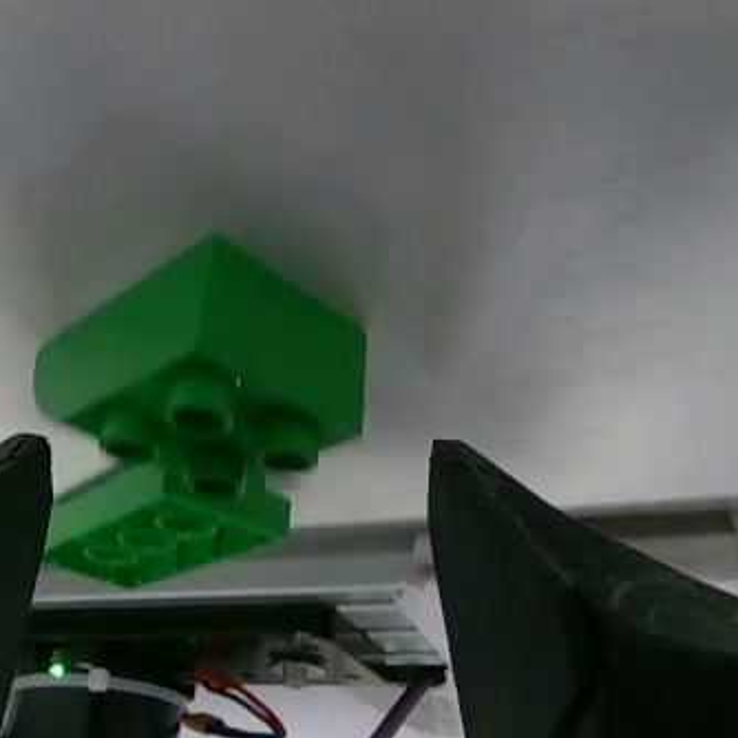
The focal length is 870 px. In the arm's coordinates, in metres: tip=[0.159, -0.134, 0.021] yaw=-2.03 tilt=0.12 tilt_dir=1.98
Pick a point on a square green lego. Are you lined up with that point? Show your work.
Square green lego: pixel (133, 529)
Going straight down, the gripper lands at: (242, 395)
Offset right in the picture ≈ -0.023 m
Offset up in the picture ≈ -0.043 m
Picture right, in the arm's axes = (cos(yaw), sin(yaw)) = (cos(-2.03), sin(-2.03)) = (-0.443, -0.896)
Picture up, in the arm's axes = (-sin(yaw), cos(yaw)) = (0.896, -0.443)
Move = offset right × picture right + offset up × picture up = -0.023 × (-0.443, -0.896) + (-0.043) × (0.896, -0.443) = (-0.028, 0.040) m
Goal = tip + move = (0.159, -0.134) + (-0.028, 0.040) = (0.131, -0.094) m
Length of the move = √((-0.028)² + 0.040²) = 0.049 m
Lined up (within 0.02 m)? 0.049 ≥ 0.02, so no
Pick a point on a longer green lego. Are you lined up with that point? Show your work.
Longer green lego: pixel (217, 378)
Going straight down, the gripper lands at: (242, 395)
Offset right in the picture ≈ 0.000 m
Offset up in the picture ≈ 0.037 m
Picture right, in the arm's axes = (cos(yaw), sin(yaw)) = (cos(-2.03), sin(-2.03)) = (-0.443, -0.896)
Picture up, in the arm's axes = (-sin(yaw), cos(yaw)) = (0.896, -0.443)
Move = offset right × picture right + offset up × picture up = 0.000 × (-0.443, -0.896) + 0.037 × (0.896, -0.443) = (0.033, -0.016) m
Goal = tip + move = (0.159, -0.134) + (0.033, -0.016) = (0.192, -0.150) m
Length of the move = √(0.033² + (-0.016)²) = 0.037 m
Lined up (within 0.02 m)? 0.037 ≥ 0.02, so no
